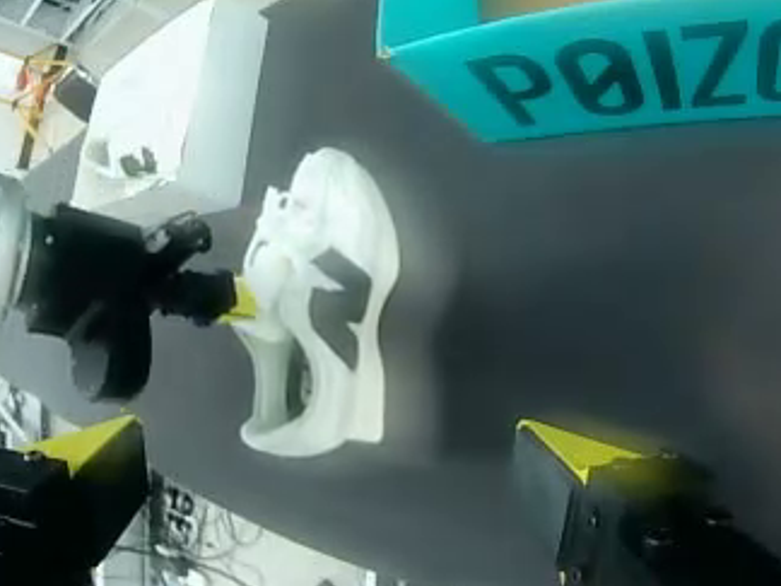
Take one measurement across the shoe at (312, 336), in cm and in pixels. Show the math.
Actual span ≈ 28.1 cm
Edges: (301, 454), (331, 149)
Span in the image = √((331 - 301)² + (454 - 149)²) = 306 px
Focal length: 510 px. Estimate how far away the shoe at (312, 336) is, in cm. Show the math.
Depth = focal length × actual span / span in the image = 510 × 28.1 / 306 = 46.8 cm
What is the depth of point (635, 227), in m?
0.333
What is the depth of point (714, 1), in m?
0.188
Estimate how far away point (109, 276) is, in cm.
29.3
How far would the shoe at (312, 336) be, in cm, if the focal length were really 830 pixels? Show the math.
Depth = focal length × actual span / span in the image = 830 × 28.1 / 306 = 76.2 cm
